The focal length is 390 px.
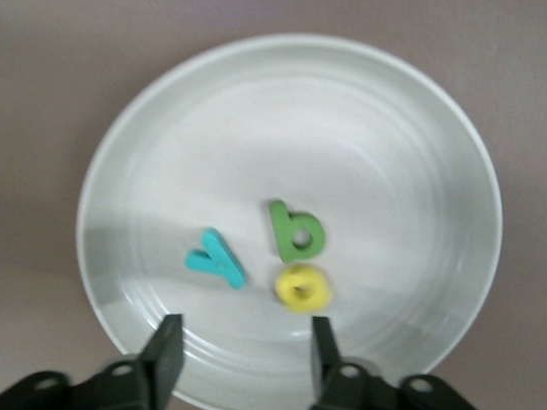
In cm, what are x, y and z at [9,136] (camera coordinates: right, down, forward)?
(-12.6, -3.3, 18.5)

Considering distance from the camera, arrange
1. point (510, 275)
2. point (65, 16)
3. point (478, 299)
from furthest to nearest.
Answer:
point (510, 275) → point (478, 299) → point (65, 16)

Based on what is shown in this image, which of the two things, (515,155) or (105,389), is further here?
(515,155)

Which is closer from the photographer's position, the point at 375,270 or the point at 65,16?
the point at 65,16

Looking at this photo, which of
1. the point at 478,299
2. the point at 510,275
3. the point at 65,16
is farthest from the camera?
the point at 510,275

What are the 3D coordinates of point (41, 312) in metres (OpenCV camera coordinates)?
(-0.129, 0.059, 0.217)

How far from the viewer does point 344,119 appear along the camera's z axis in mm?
182

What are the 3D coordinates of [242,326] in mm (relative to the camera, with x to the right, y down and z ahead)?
(-17, 67, 219)

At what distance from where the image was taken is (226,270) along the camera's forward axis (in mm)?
201

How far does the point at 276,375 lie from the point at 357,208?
0.348 feet

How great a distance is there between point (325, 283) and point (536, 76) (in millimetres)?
147

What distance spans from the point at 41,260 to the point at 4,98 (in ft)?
0.274

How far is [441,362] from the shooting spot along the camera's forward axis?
9.46 inches

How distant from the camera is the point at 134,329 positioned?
0.202 metres

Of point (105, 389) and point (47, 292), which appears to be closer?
point (105, 389)

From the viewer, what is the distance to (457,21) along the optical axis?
176 millimetres

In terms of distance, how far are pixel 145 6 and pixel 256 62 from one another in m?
0.057

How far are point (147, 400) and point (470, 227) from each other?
0.160 m

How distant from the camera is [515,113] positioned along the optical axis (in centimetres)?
19.2

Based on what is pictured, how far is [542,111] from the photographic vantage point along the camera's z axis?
0.629 feet

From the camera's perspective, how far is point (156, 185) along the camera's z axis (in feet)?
0.616

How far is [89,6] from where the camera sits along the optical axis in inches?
6.60

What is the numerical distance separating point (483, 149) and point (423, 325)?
9.9 cm
